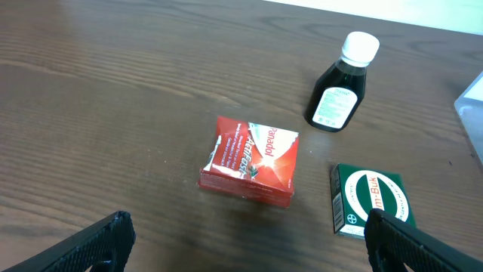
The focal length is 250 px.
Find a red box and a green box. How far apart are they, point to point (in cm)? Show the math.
Red box: pixel (249, 170), depth ≈ 21.7 cm
Green box: pixel (366, 189), depth ≈ 22.1 cm
Offset in the image plane ≈ 10.7 cm
Depth offset = 22.1 - 21.7 = 0.4 cm
Straight-line distance = √(offset in the image plane² + depth offset²) = √(10.7² + 0.4²) = 10.7 cm
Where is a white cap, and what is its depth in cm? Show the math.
Location: (361, 44)
Opposite edges: (351, 64), (367, 33)
Size in the image = √((367 - 351)² + (64 - 33)²) = 35 px
Real size ≈ 3.4 cm
Distance = focal length × real size / size in the image = 250 × 3.4 / 35 = 24.3 cm
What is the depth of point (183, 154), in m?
0.26
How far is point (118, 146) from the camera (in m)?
0.26
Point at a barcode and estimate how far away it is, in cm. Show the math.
Location: (337, 199)
Opposite edges: (336, 196), (339, 227)
Size in the image = √((339 - 336)² + (227 - 196)²) = 31 px
Real size ≈ 2.8 cm
Distance = focal length × real size / size in the image = 250 × 2.8 / 31 = 22.6 cm
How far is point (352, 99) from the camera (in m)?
0.26
